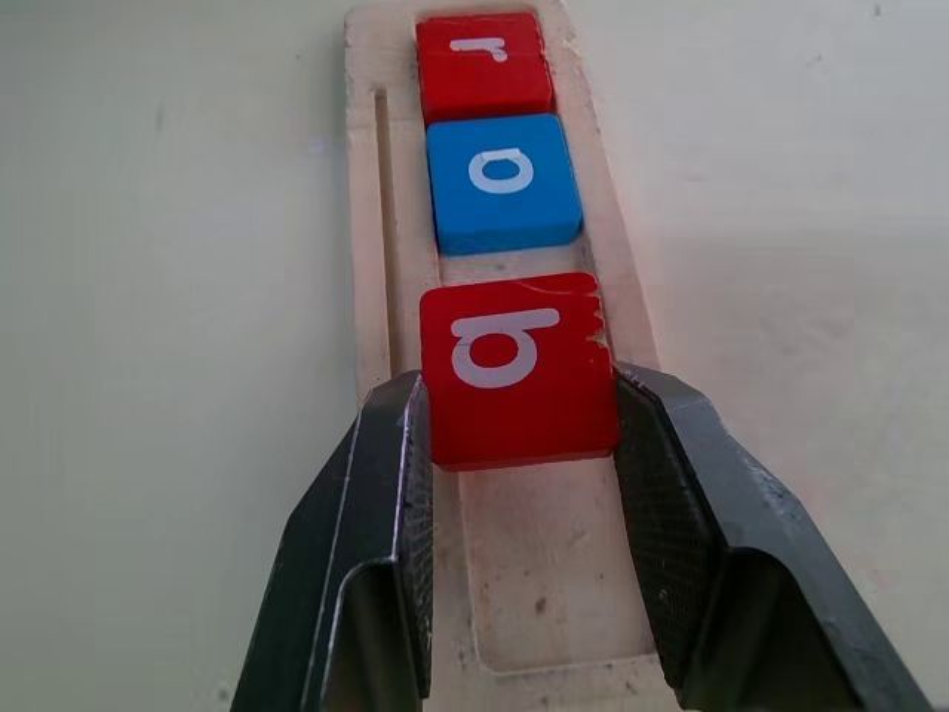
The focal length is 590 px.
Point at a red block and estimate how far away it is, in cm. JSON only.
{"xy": [479, 66], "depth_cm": 14.0}
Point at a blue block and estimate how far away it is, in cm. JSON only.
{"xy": [503, 183], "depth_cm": 12.8}
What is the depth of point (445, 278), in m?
0.129
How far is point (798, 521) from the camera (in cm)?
6.1
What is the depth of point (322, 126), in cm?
15.4
